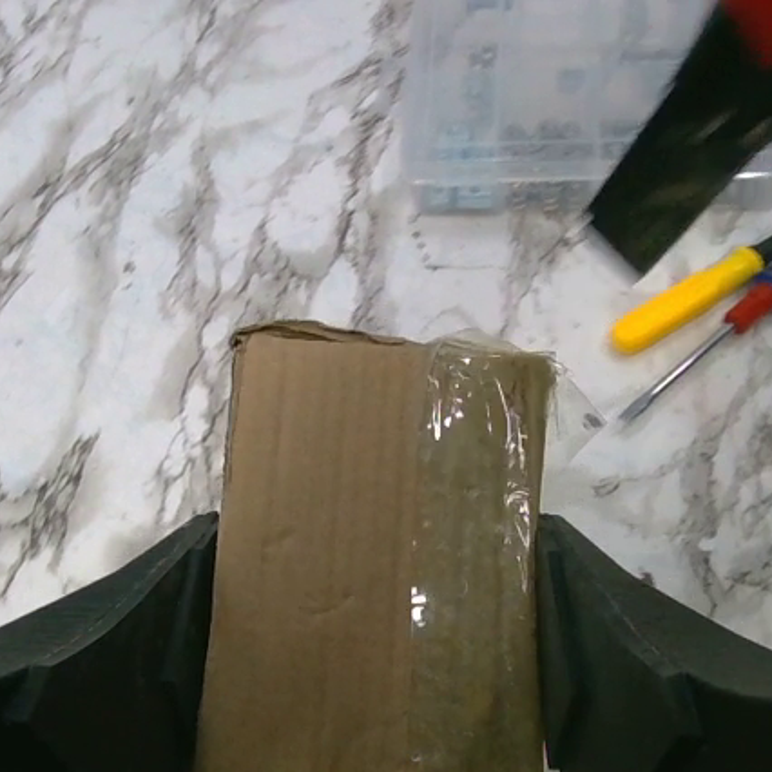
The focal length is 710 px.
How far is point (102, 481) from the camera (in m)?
0.36
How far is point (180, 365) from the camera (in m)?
0.38
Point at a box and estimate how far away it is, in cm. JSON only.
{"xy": [372, 734], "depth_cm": 12.0}
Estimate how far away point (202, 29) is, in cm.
47.5
